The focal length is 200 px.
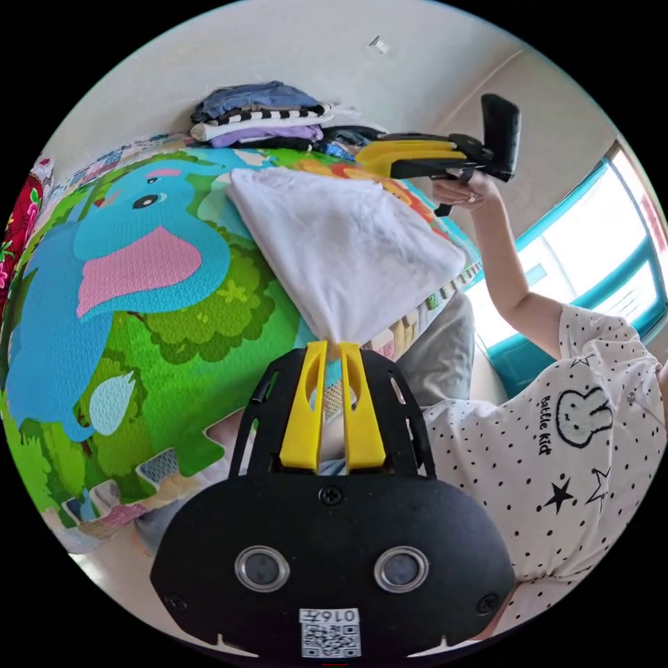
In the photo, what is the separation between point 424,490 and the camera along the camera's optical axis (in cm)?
4.4

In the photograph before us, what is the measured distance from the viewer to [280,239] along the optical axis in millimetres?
209

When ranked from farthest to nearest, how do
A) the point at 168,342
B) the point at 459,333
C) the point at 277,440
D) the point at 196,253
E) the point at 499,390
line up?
1. the point at 499,390
2. the point at 459,333
3. the point at 196,253
4. the point at 168,342
5. the point at 277,440

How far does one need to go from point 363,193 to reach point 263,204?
25.2 cm

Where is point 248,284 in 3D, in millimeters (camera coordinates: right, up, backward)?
(-95, 59, -190)

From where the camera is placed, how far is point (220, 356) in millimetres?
152

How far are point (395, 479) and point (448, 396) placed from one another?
489mm

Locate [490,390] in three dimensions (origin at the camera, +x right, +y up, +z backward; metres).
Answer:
(1.435, -0.480, -1.463)

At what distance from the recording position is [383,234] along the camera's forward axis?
0.296 metres

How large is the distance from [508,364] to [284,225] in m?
2.260

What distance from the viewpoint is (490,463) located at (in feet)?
0.603

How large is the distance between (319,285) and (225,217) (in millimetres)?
178

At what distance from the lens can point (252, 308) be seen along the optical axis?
0.595 ft

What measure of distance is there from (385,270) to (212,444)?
27.8cm

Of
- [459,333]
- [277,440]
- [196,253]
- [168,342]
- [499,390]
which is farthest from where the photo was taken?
[499,390]

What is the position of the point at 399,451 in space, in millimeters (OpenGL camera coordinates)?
(22, -40, -61)

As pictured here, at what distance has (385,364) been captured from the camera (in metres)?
0.099

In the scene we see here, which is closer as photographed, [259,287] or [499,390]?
[259,287]

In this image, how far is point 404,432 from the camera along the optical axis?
0.068 meters

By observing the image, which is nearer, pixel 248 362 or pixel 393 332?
pixel 248 362

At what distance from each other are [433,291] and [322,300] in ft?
0.599

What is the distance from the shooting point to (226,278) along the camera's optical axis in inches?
7.12

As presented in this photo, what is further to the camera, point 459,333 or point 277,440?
point 459,333
